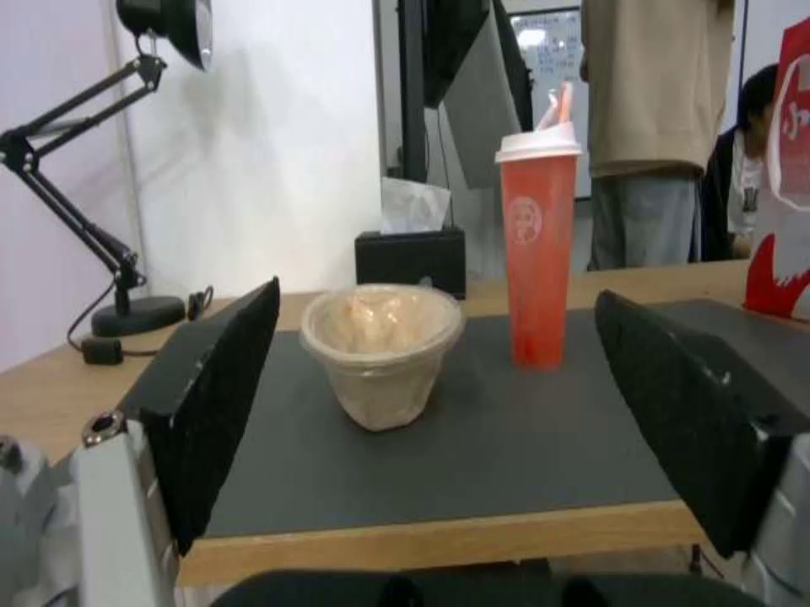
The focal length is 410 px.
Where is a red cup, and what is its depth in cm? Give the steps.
Location: (537, 253)
Edges: (503, 220), (572, 226)
Size in pixels = √((572 − 503)² + (226 − 220)²) = 69 px
Physical size ≈ 7.0 cm
Depth = focal length × physical size ÷ size in pixels = 410 × 7.0 ÷ 69 = 41.6 cm
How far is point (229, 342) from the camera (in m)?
0.097
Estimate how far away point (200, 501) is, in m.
0.087
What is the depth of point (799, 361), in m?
0.404
